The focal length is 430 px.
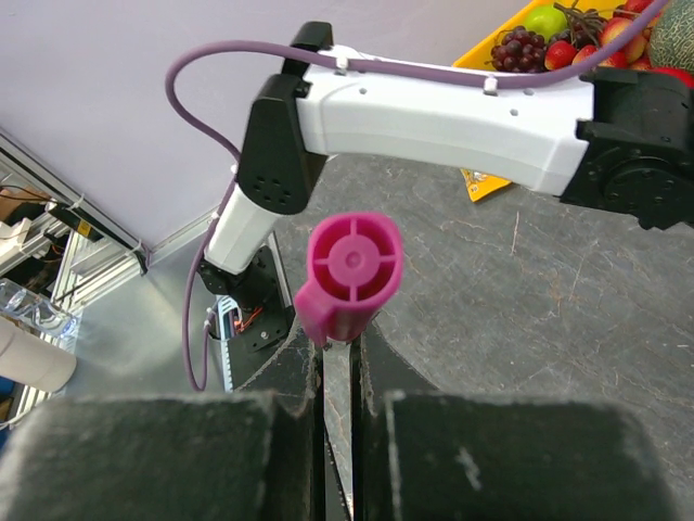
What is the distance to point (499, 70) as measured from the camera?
26.92 inches

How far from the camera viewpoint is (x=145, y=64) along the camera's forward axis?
27.21 inches

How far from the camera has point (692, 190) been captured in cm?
23.0

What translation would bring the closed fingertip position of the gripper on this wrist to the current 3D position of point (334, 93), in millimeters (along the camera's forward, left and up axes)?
(121, 4, 125)

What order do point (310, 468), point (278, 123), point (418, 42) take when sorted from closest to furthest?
point (310, 468) → point (278, 123) → point (418, 42)

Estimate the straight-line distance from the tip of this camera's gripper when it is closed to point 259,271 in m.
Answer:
0.498

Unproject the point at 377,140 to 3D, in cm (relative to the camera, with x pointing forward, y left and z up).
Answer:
(28.8, -2.2, 8.2)

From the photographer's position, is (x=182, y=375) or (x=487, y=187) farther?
(x=182, y=375)

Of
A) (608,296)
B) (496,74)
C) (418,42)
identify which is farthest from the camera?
(418,42)

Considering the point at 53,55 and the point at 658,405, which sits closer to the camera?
the point at 658,405

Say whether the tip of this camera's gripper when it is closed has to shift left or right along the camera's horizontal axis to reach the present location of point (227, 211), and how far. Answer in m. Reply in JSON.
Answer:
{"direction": "left", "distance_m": 0.122}

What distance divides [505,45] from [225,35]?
0.454 metres

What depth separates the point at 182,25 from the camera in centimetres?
67.0

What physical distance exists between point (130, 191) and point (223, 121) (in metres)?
0.235

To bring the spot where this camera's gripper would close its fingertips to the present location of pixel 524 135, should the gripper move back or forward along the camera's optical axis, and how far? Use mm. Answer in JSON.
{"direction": "forward", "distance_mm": 100}

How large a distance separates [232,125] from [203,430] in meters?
0.836

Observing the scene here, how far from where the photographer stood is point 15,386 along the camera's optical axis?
0.824 m

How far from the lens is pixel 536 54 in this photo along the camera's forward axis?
0.629 m

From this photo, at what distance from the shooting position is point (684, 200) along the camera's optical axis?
0.235 m

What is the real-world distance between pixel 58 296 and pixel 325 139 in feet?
3.223

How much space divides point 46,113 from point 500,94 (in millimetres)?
754

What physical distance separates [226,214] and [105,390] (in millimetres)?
470

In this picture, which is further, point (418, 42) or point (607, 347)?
point (418, 42)

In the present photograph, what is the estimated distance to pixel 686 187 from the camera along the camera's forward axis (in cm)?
22.9

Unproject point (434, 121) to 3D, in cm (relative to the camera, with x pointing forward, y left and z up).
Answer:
(26.4, -5.6, 8.7)

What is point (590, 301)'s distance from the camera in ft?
1.442

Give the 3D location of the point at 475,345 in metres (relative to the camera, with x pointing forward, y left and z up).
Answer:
(0.469, -0.145, -0.094)
